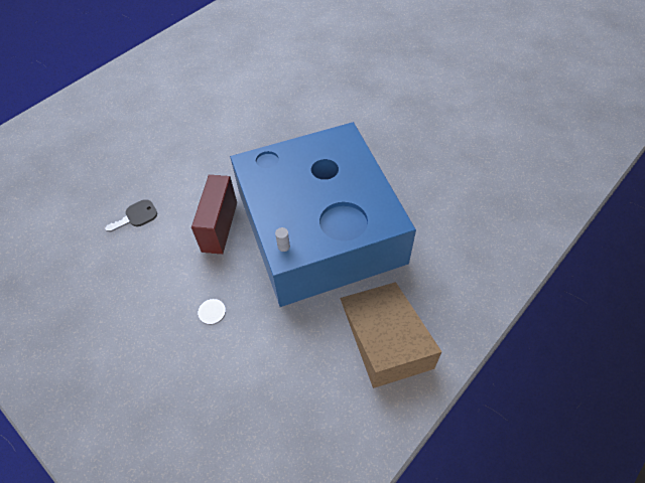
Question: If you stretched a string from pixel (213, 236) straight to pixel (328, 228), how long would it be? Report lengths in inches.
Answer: About 3.6 in

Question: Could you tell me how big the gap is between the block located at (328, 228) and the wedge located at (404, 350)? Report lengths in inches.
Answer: About 0.3 in

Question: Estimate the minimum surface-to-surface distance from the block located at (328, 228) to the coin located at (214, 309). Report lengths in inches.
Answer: About 1.5 in

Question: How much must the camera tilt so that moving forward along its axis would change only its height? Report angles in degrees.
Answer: About 34°

